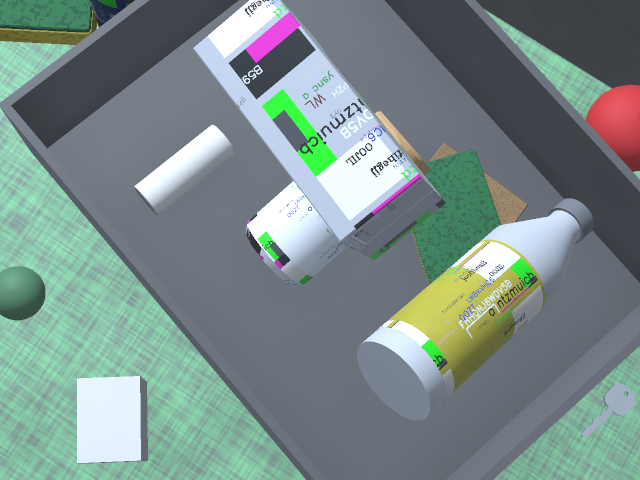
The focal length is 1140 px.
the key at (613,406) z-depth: 86.5 cm
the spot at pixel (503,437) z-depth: 81.3 cm
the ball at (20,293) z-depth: 81.8 cm
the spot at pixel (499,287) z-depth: 73.4 cm
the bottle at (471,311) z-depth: 72.1 cm
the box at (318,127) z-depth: 69.2 cm
